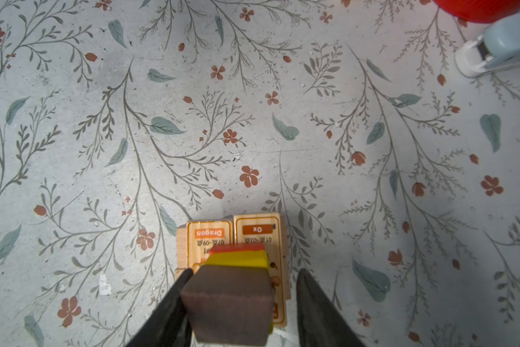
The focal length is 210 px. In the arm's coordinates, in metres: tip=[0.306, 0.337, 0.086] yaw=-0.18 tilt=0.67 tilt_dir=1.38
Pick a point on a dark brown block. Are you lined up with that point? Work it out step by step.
Dark brown block: at (229, 305)
Where the gripper would land if lowered vertically: (243, 281)
Gap right in the picture ≈ -0.005 m
Gap up in the picture ≈ 0.001 m
Picture right, in the arm's axes = (cos(yaw), sin(yaw)) = (cos(-0.18), sin(-0.18)) = (0.984, -0.179)
Picture up, in the arm's axes = (-sin(yaw), cos(yaw)) = (0.179, 0.984)
Move = gap right × picture right + gap up × picture up = -0.005 × (0.984, -0.179) + 0.001 × (0.179, 0.984) = (-0.005, 0.002) m
New position = tip + move = (0.306, 0.337) + (-0.005, 0.002) = (0.301, 0.339) m
Distance to move = √((-0.005)² + 0.002²) = 0.005 m
Lined up (within 0.02 m)? 0.005 < 0.02, so yes
